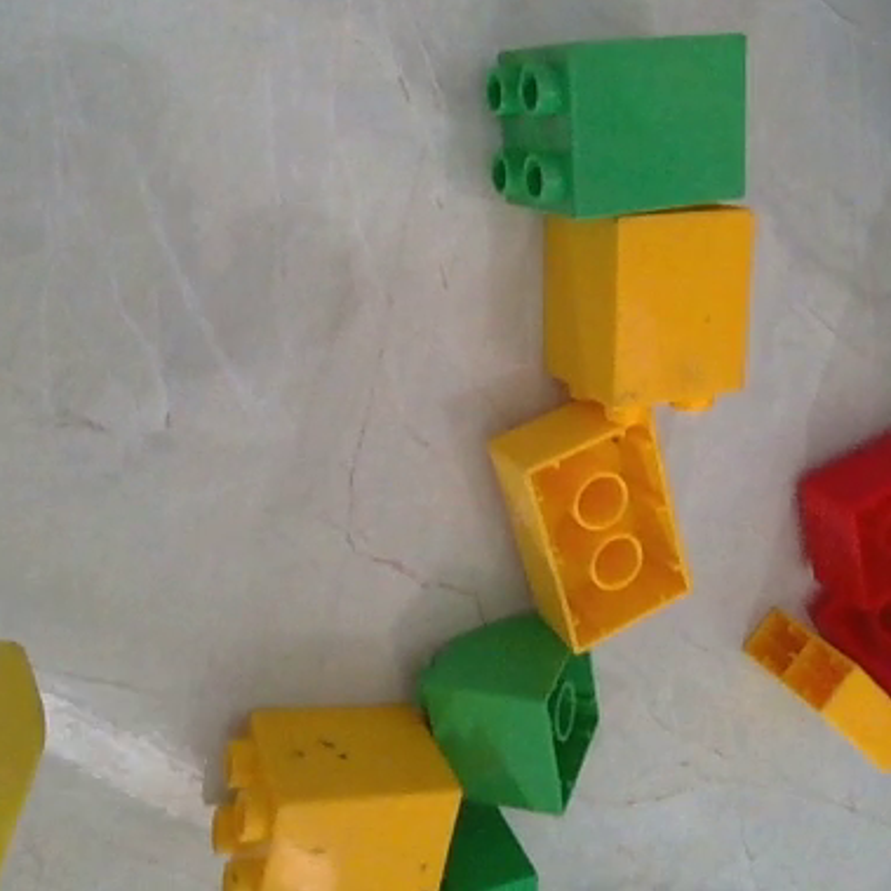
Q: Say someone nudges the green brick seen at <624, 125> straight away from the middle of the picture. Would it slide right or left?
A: right
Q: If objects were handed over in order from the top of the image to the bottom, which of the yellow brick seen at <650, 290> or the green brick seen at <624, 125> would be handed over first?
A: the green brick
